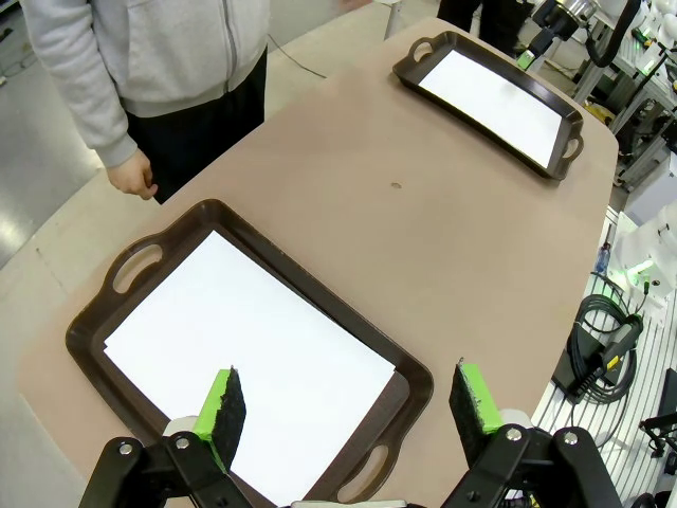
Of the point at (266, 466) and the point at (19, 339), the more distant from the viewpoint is the point at (19, 339).
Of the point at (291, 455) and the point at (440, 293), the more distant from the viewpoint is the point at (440, 293).
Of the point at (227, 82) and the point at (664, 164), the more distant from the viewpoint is the point at (664, 164).
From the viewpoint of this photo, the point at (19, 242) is 1.250 m away.
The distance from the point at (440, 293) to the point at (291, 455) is 0.287 m.
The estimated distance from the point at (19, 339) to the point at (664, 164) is 3.220 m.
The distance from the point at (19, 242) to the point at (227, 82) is 1.420 m.
